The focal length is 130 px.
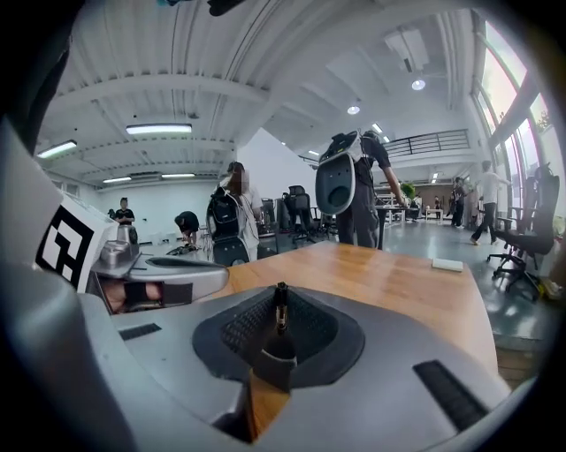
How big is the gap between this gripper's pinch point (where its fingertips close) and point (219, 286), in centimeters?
6.6

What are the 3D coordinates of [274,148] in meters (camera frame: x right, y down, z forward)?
(-0.287, -2.364, 3.873)

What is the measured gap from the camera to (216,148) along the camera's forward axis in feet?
9.502

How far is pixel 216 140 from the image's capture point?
2.801m

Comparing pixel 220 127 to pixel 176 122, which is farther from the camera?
pixel 220 127

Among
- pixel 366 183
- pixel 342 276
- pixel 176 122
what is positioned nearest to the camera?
pixel 342 276

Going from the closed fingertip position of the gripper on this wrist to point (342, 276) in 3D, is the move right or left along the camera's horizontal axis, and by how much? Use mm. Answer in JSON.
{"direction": "right", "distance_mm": 258}

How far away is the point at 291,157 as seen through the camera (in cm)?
442.4

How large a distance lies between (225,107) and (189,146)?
1.568 meters

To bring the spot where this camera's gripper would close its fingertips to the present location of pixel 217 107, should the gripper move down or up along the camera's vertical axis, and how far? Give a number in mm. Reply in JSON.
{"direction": "up", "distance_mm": 2020}

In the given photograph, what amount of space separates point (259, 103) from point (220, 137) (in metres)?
1.510

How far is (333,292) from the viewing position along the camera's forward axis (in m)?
0.425

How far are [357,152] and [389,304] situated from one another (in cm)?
102.3

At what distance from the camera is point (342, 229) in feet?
3.826

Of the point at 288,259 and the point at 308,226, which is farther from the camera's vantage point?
the point at 308,226

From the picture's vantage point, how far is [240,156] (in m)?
2.984

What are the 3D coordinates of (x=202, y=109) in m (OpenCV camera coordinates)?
(-1.369, -1.951, 1.638)

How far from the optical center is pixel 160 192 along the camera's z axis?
4.232m

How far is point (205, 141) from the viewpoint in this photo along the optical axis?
270.0cm

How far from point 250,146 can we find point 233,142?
0.475m

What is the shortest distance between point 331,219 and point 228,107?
284.9 centimetres

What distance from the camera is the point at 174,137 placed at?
2.212m

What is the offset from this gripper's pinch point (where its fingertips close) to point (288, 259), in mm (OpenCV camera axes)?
(37, 159, 675)

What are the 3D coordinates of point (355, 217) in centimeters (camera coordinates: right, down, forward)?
(59.7, -5.1, 102.6)

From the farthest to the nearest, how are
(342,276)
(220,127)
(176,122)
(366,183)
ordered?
(220,127) → (176,122) → (366,183) → (342,276)

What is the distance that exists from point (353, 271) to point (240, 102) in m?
2.688
